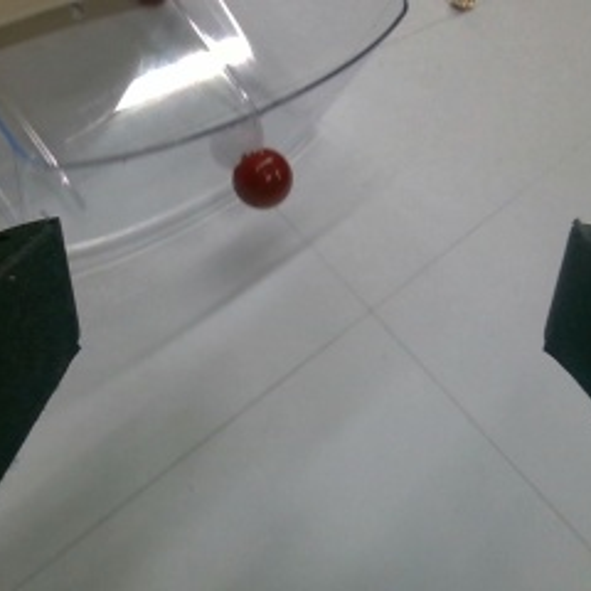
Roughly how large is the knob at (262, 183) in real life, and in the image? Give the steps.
True span ≈ 1.7 cm
Opposite edges: (262, 146), (262, 208)
Span in pixels = 208 − 146 = 62 px
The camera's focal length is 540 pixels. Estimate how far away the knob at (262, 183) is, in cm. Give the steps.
Depth = focal length × true span ÷ span in pixels = 540 × 1.7 ÷ 62 = 14.8 cm
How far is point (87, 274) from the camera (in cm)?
16.0
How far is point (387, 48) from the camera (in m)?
0.245
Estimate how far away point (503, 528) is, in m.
0.149
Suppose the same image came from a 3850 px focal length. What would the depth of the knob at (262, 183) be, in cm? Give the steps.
Depth = focal length × true span ÷ span in pixels = 3850 × 1.7 ÷ 62 = 105.6 cm
